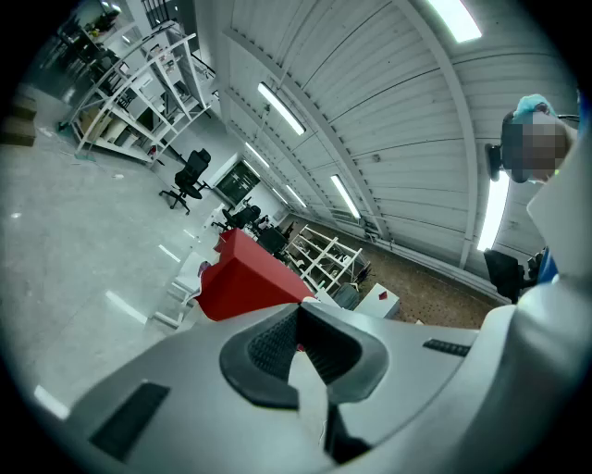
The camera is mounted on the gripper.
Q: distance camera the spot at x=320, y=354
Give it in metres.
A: It's roughly 0.082 metres from the lens.
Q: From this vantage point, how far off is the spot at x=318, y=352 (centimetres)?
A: It's roughly 8.3 centimetres from the lens.
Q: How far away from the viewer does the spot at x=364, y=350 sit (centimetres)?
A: Roughly 4.9 centimetres.
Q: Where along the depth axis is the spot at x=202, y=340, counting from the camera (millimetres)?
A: Somewhere near 53 millimetres.
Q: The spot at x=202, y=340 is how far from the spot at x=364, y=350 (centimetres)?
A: Just about 7.8 centimetres.
